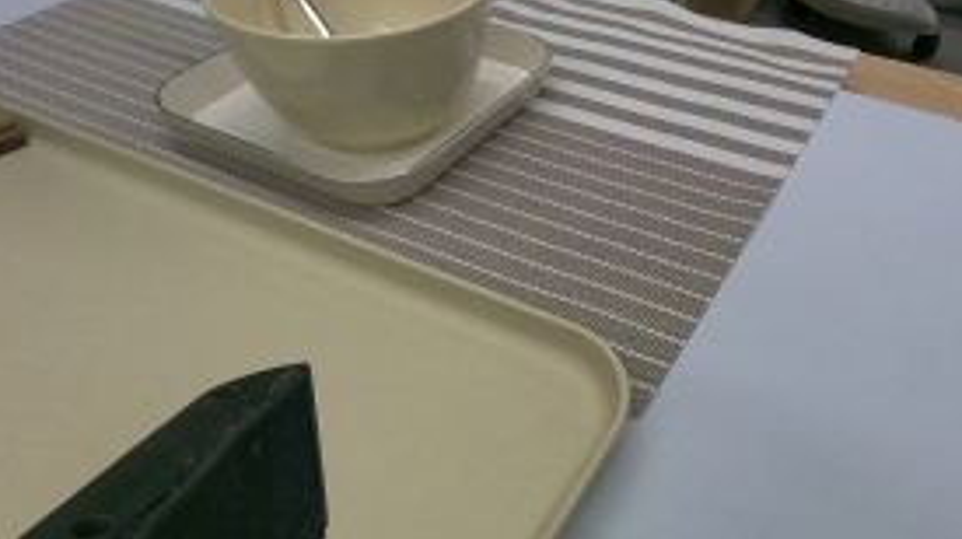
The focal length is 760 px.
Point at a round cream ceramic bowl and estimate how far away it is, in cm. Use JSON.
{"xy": [365, 85], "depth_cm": 30.3}
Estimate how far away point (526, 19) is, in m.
0.450
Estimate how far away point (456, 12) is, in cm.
29.9
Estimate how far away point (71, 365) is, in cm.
25.6
